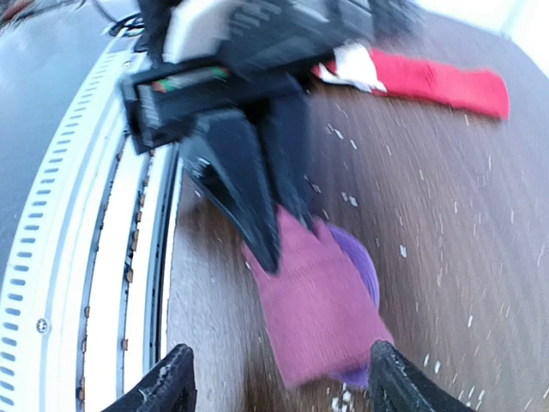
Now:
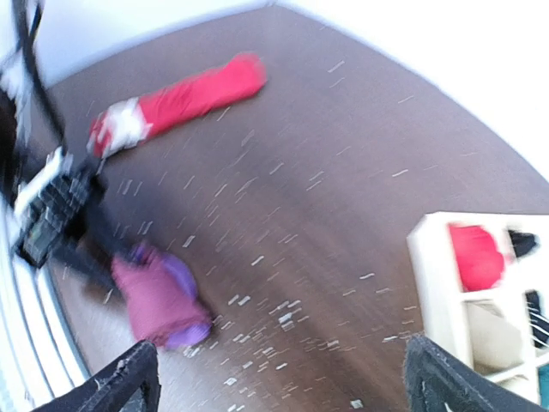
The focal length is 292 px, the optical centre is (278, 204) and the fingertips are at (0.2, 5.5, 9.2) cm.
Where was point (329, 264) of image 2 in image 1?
[530, 360]
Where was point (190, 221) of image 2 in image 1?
[407, 226]
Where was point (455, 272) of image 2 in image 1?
out of view
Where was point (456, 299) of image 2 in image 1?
out of view
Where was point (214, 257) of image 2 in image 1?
[430, 288]
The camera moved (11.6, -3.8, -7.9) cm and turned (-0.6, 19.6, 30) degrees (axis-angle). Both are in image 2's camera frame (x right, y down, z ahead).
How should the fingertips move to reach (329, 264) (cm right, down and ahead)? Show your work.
In image 1: (530, 360)
Lens distortion: too large to triangulate
Depth by eye ≈ 28.3 cm
Right of the camera ≈ 5.1 cm
Down from the camera ≈ 6.0 cm
Offset = (right, down, depth) − fingertips = (5.1, 6.0, 28.3) − (0.2, 5.5, 9.2) = (4.9, 0.5, 19.1) cm
If I closed now, would that point be between the fingertips? no
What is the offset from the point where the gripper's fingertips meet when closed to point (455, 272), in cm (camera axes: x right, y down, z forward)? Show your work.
In image 1: out of view, so can't triangulate
Depth by eye ≈ 24.6 cm
Right of the camera ≈ 17.5 cm
Down from the camera ≈ 6.7 cm
Offset = (right, down, depth) − fingertips = (17.5, 6.7, 24.6) − (0.2, 5.5, 9.2) = (17.3, 1.2, 15.4) cm
If I closed now, would that point be between the fingertips? no
